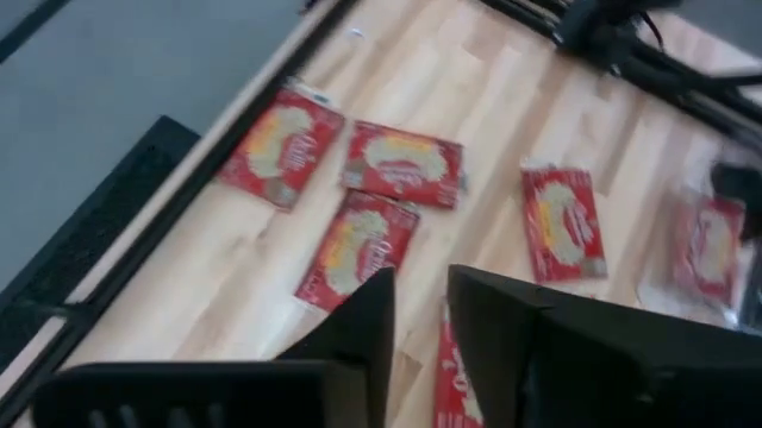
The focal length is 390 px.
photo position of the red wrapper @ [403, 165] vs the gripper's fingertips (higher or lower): higher
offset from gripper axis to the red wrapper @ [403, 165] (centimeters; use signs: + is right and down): [1.4, 6.2]
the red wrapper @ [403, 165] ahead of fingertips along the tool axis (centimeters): 44.1
